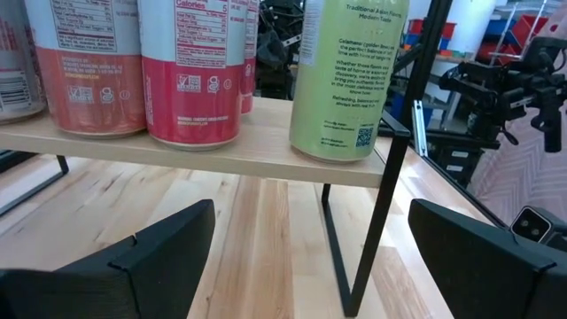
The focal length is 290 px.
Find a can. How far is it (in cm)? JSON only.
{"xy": [349, 48], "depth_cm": 17.5}
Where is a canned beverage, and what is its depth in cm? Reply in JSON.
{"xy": [85, 30], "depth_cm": 16.9}
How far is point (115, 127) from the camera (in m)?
0.20
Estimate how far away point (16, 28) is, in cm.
19.7
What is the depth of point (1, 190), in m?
0.38
